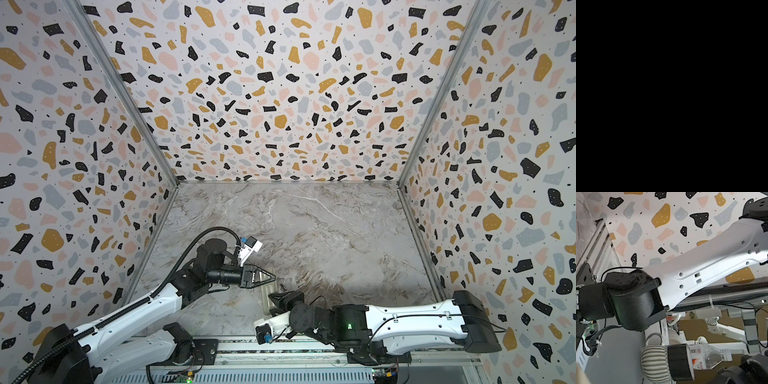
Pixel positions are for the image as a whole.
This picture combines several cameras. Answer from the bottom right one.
Question: depth of point (699, 352)
I need it in millimeters.
Answer: 888 mm

Question: I'd like the distance from the camera to point (747, 296). I need it in millimeters.
Answer: 788 mm

Question: quick q: point (671, 240) farther from cam than point (578, 252)?
Answer: yes

